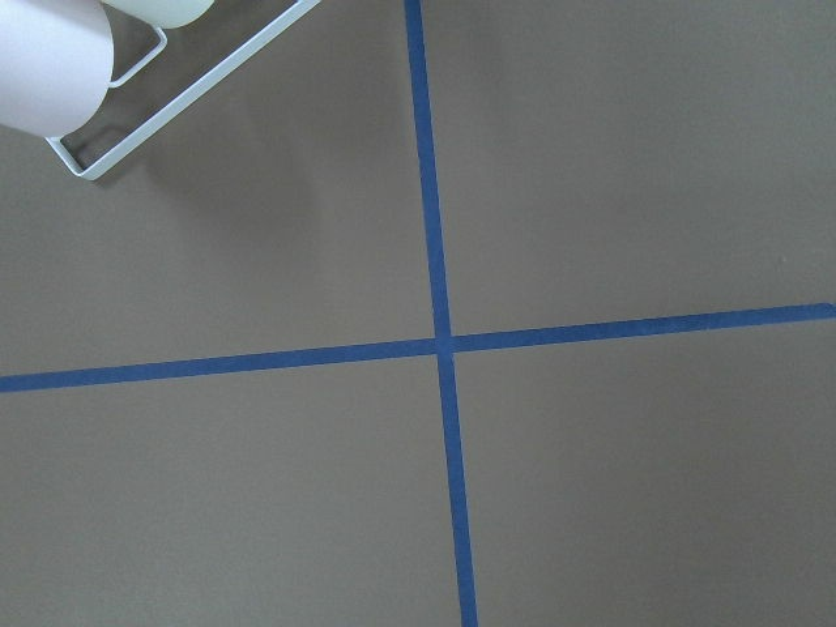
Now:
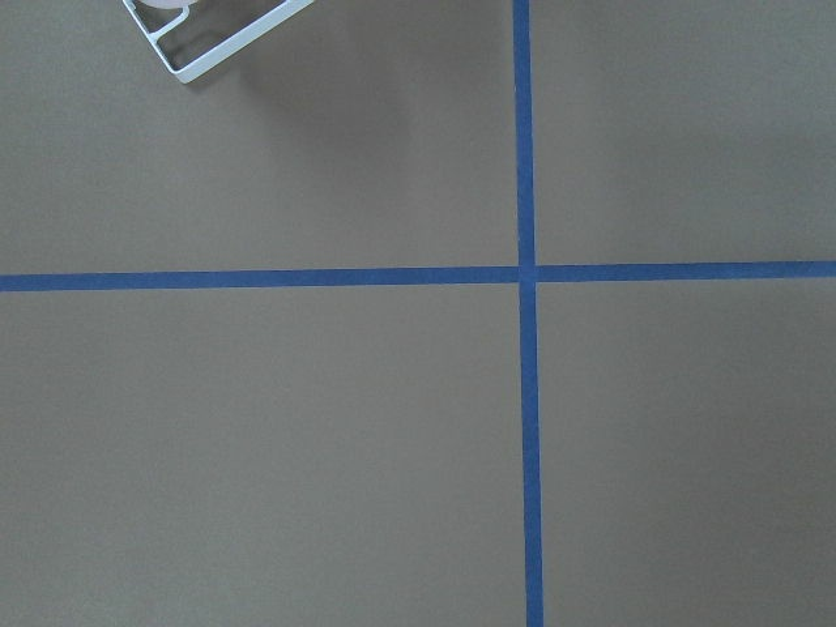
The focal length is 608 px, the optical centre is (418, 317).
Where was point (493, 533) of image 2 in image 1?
[429, 594]
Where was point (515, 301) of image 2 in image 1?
[434, 372]
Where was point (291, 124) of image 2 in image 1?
[201, 214]
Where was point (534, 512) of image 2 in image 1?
[467, 572]
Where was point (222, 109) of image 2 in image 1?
[131, 203]
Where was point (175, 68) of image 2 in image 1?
[81, 167]
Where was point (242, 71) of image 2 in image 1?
[147, 164]
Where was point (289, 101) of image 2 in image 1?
[196, 191]
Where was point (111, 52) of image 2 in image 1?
[16, 154]
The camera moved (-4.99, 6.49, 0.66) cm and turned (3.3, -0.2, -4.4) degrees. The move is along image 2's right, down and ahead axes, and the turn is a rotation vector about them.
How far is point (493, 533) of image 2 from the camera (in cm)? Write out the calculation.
In image 1: (429, 594)
Lens distortion: small
Without the rotation = (429, 594) rotated by (-3.3, 0.2, 4.4) degrees = (408, 638)
Disparity in y = 638 - 533 = 105 px
Pixels from centre = 638 - 317 = 321 px
Depth = (focal length * move down - pixels from centre * move ahead) / disparity = (608 * 6.49 - 321 * 0.66) / 105 = (3945.92 - 211.86) / 105 = 3734.06 / 105 = 35.6 cm
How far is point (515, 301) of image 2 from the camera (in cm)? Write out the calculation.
In image 1: (434, 372)
Lens distortion: small
Without the rotation = (434, 372) rotated by (-3.3, 0.2, 4.4) degrees = (431, 409)
Disparity in y = 409 - 301 = 108 px
Pixels from centre = 409 - 317 = 92 px
Depth = (focal length * move down - pixels from centre * move ahead) / disparity = (608 * 6.49 - 92 * 0.66) / 108 = (3945.92 - 60.72) / 108 = 3885.2 / 108 = 36.0 cm
